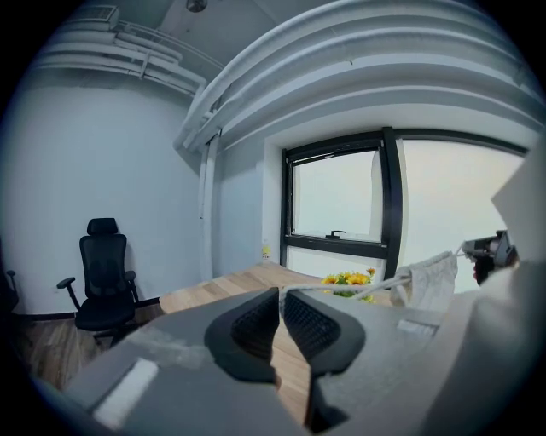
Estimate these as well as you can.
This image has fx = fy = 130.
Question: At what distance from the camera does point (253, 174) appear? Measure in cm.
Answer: The camera is 108.1 cm from point (253, 174).

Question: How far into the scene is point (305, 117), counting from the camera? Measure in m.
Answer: Approximately 0.754 m.

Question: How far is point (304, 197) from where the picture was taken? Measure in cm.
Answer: About 117.2 cm.

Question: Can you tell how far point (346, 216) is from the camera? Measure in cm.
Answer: That's 94.7 cm.

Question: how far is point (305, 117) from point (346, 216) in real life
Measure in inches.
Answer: Straight line: 32.0 in.

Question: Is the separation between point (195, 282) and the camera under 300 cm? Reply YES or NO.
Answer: YES

